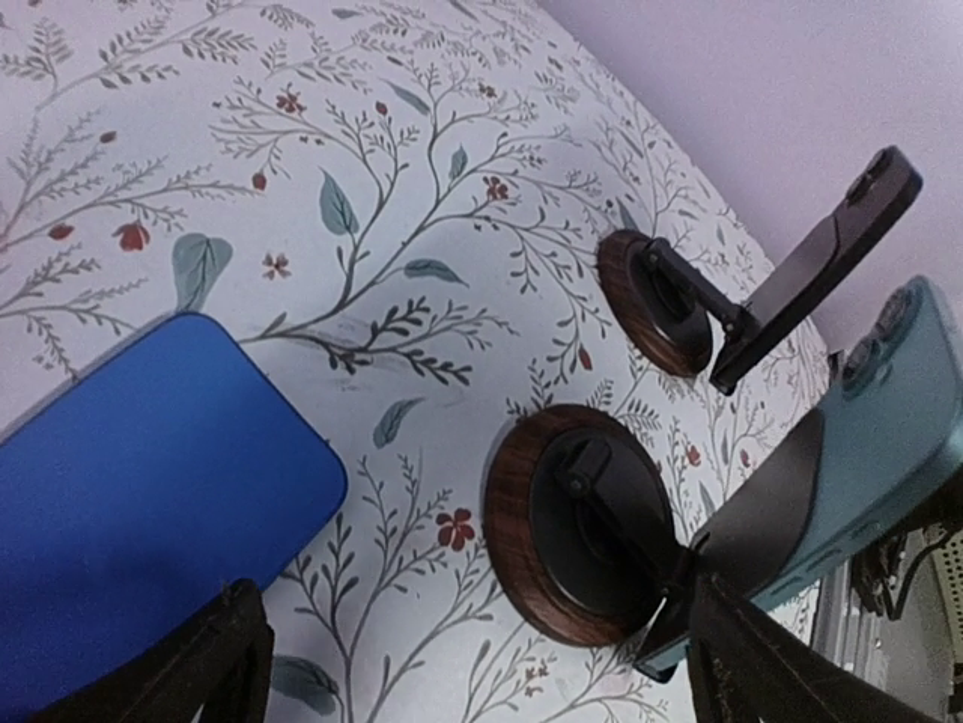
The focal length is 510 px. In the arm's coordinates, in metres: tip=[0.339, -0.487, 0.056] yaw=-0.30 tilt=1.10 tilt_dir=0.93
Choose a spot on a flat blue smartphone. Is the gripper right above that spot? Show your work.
Flat blue smartphone: at (143, 499)
Spot straight below the gripper: (383, 617)
Offset right in the picture ≈ -0.069 m
Offset up in the picture ≈ 0.019 m
Picture right, in the arm's axes = (cos(yaw), sin(yaw)) = (cos(-0.30), sin(-0.30)) = (0.955, -0.296)
Picture up, in the arm's axes = (-sin(yaw), cos(yaw)) = (0.296, 0.955)
Move = offset right · picture right + offset up · picture up = -0.069 · (0.955, -0.296) + 0.019 · (0.296, 0.955) = (-0.060, 0.039) m
Goal = tip + move = (0.339, -0.487) + (-0.060, 0.039) = (0.279, -0.448) m
Distance to move = √((-0.060)² + 0.039²) = 0.072 m
Lined up (within 0.02 m)? 0.072 ≥ 0.02, so no
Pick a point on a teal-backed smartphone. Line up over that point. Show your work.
Teal-backed smartphone: at (844, 452)
Spot straight below the gripper: (383, 617)
Offset right in the picture ≈ 0.070 m
Offset up in the picture ≈ 0.027 m
Picture right, in the arm's axes = (cos(yaw), sin(yaw)) = (cos(-0.30), sin(-0.30)) = (0.955, -0.296)
Picture up, in the arm's axes = (-sin(yaw), cos(yaw)) = (0.296, 0.955)
Move = offset right · picture right + offset up · picture up = 0.070 · (0.955, -0.296) + 0.027 · (0.296, 0.955) = (0.075, 0.005) m
Goal = tip + move = (0.339, -0.487) + (0.075, 0.005) = (0.414, -0.482) m
Distance to move = √(0.075² + 0.005²) = 0.075 m
Already lined up (within 0.02 m)? 0.075 ≥ 0.02, so no
